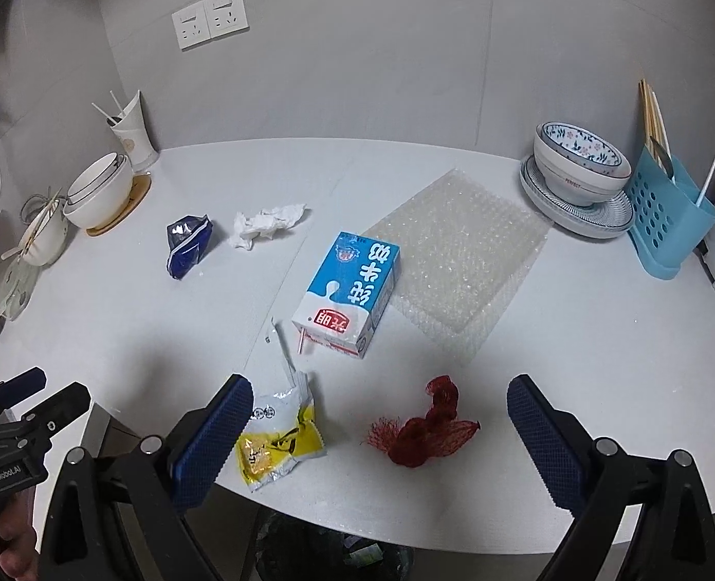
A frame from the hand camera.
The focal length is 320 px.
Estimate depth: the spot at pixel column 491, row 480. (in mm) No need to be exact.
Answer: roughly 209 millimeters
the spot at pixel column 260, row 423 further than 300 millimeters from cam
Reply YES or NO.
Answer: NO
Which one's nearer, the spot at pixel column 198, row 209 or the spot at pixel column 275, row 400?
Answer: the spot at pixel column 275, row 400
For this image, determine the depth of the spot at pixel column 335, row 336. (in mm) No need to be exact.
Answer: roughly 261 millimeters
What distance separates the spot at pixel column 198, row 209 from the spot at pixel column 260, row 423, in mm? No need to be exact.
Answer: roughly 363 millimeters
